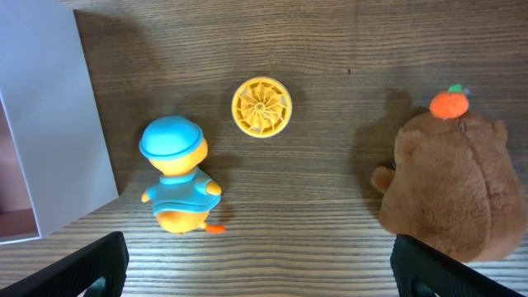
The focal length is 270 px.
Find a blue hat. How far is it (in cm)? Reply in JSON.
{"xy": [173, 135], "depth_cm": 21.7}
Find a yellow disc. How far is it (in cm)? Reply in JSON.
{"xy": [261, 108], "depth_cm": 22.7}
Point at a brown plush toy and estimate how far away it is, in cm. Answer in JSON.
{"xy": [454, 203], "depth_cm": 17.4}
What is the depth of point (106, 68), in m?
0.26
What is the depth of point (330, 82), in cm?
24.3
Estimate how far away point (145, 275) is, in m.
0.29
